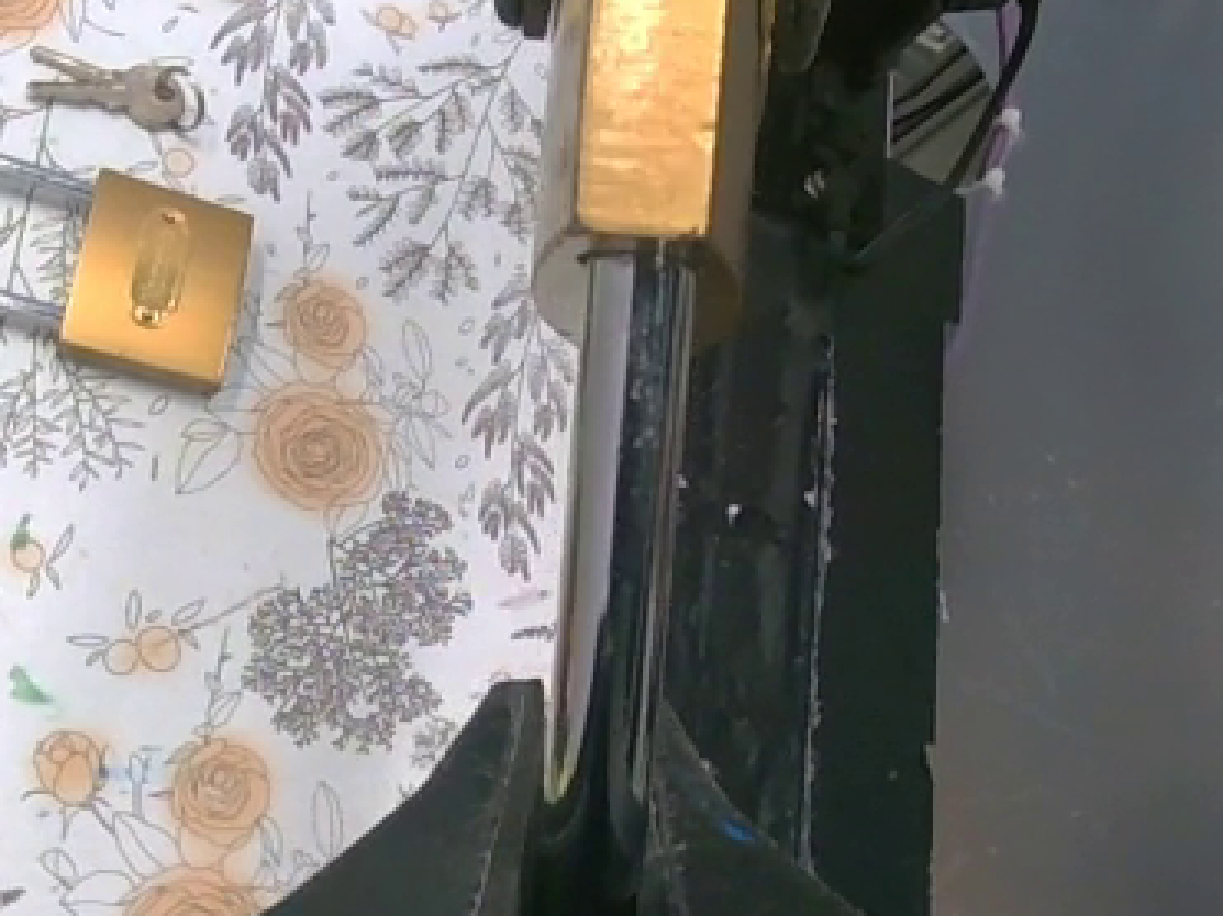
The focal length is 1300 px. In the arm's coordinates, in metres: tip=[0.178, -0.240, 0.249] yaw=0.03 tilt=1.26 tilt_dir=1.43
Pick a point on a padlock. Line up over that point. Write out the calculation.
Padlock: at (153, 301)
Where the gripper would land: (191, 886)
Gap right in the image: about -0.031 m
Gap up in the image: about 0.157 m
Image right, in the arm's axes = (cos(yaw), sin(yaw)) = (cos(0.03), sin(0.03)) = (1.000, 0.030)
Image up, in the arm's axes = (-sin(yaw), cos(yaw)) = (-0.030, 1.000)
Move = gap right * image right + gap up * image up = -0.031 * (1.000, 0.030) + 0.157 * (-0.030, 1.000) = (-0.036, 0.156) m
Target = tip + move = (0.178, -0.240) + (-0.036, 0.156) = (0.142, -0.084) m
Length of the move = sqrt((-0.036)^2 + 0.156^2) = 0.160 m
Lined up before the move (within 0.02 m)? 0.160 >= 0.02, so no
